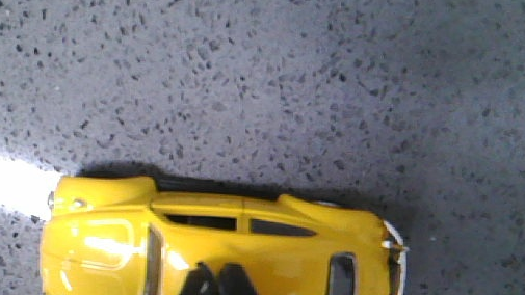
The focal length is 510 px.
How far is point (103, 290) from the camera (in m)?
0.138
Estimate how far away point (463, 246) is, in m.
0.164
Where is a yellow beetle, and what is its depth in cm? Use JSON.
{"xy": [123, 240], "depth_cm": 13.5}
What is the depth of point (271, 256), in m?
0.129
